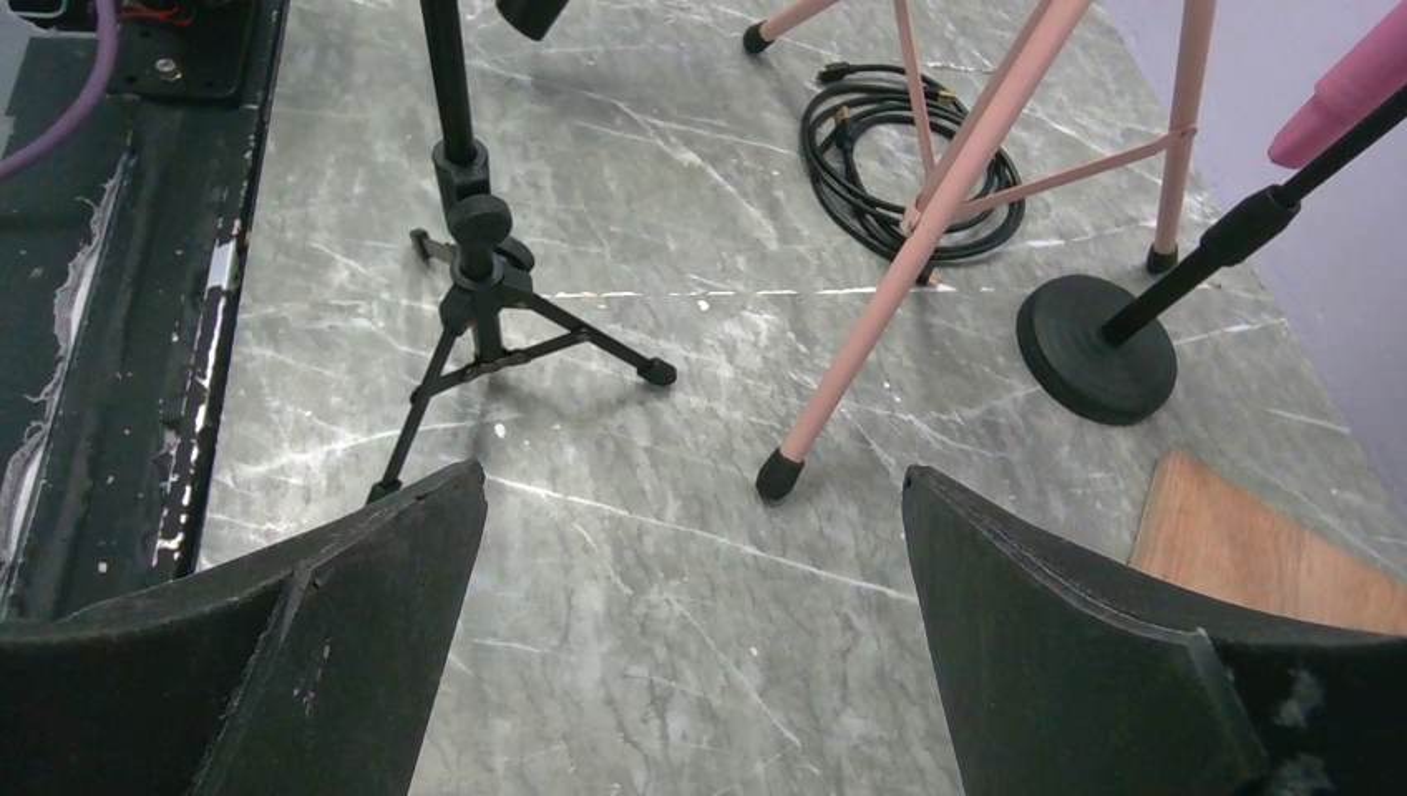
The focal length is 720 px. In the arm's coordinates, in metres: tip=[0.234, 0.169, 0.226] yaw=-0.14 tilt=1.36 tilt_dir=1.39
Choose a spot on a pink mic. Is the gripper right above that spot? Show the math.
Pink mic: at (1356, 87)
Where the gripper would land: (612, 647)
Offset right in the image ≈ 0.309 m
Offset up in the image ≈ 0.227 m
Image right, in the arm's axes = (cos(yaw), sin(yaw)) = (cos(-0.14), sin(-0.14)) = (0.990, -0.140)
Image up, in the arm's axes = (-sin(yaw), cos(yaw)) = (0.140, 0.990)
Move = offset right × image right + offset up × image up = 0.309 × (0.990, -0.140) + 0.227 × (0.140, 0.990) = (0.338, 0.181) m
Target = tip + move = (0.234, 0.169) + (0.338, 0.181) = (0.572, 0.350) m
Length of the move = √(0.338² + 0.181²) = 0.383 m
Lined up (within 0.02 m)? 0.383 ≥ 0.02, so no
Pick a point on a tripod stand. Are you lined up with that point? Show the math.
Tripod stand: at (467, 199)
Where the gripper would land: (612, 647)
Offset right in the image ≈ -0.070 m
Offset up in the image ≈ 0.119 m
Image right, in the arm's axes = (cos(yaw), sin(yaw)) = (cos(-0.14), sin(-0.14)) = (0.990, -0.140)
Image up, in the arm's axes = (-sin(yaw), cos(yaw)) = (0.140, 0.990)
Move = offset right × image right + offset up × image up = -0.070 × (0.990, -0.140) + 0.119 × (0.140, 0.990) = (-0.053, 0.128) m
Target = tip + move = (0.234, 0.169) + (-0.053, 0.128) = (0.181, 0.297) m
Length of the move = √((-0.053)² + 0.128²) = 0.139 m
Lined up (within 0.02 m)? 0.139 ≥ 0.02, so no
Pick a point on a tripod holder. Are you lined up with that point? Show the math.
Tripod holder: at (1092, 335)
Where the gripper would land: (612, 647)
Offset right in the image ≈ 0.295 m
Offset up in the image ≈ 0.201 m
Image right, in the arm's axes = (cos(yaw), sin(yaw)) = (cos(-0.14), sin(-0.14)) = (0.990, -0.140)
Image up, in the arm's axes = (-sin(yaw), cos(yaw)) = (0.140, 0.990)
Move = offset right × image right + offset up × image up = 0.295 × (0.990, -0.140) + 0.201 × (0.140, 0.990) = (0.320, 0.158) m
Target = tip + move = (0.234, 0.169) + (0.320, 0.158) = (0.554, 0.327) m
Length of the move = √(0.320² + 0.158²) = 0.357 m
Lined up (within 0.02 m)? 0.357 ≥ 0.02, so no
